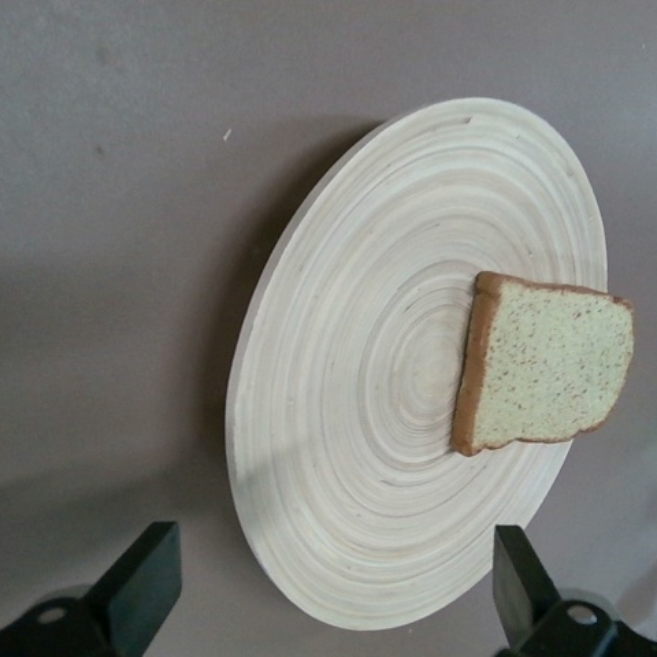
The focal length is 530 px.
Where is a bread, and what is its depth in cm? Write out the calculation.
Position in the image: (549, 349)
Endpoints: (534, 441), (559, 285)
Size in pixels = sqrt((559 - 534)^2 + (441 - 285)^2) = 158 px
Real size: about 10.6 cm
Distance from the camera = focal length * real size / size in pixels = 530 * 10.6 / 158 = 35.6 cm
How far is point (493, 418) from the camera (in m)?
0.338
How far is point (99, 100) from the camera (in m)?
0.187
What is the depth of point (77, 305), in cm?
19.8
